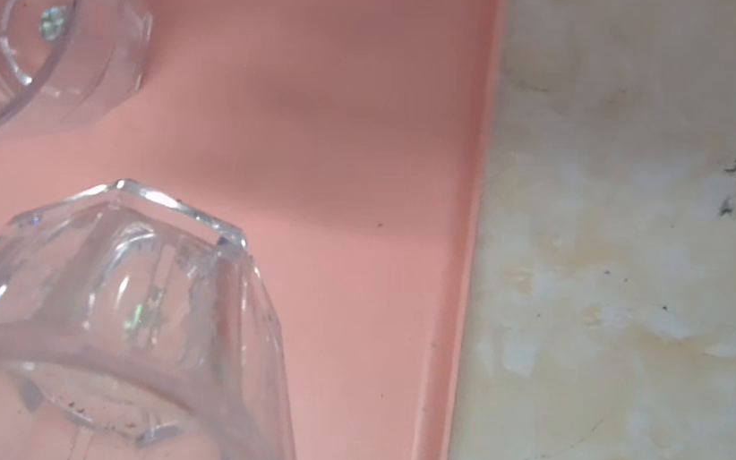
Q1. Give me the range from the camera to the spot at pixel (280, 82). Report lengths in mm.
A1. It's about 219 mm away.

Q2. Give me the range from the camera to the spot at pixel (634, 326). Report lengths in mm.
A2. It's about 244 mm away.

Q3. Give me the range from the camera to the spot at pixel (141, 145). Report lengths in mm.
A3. It's about 216 mm away.

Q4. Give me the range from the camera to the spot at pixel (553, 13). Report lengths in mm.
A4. It's about 229 mm away.

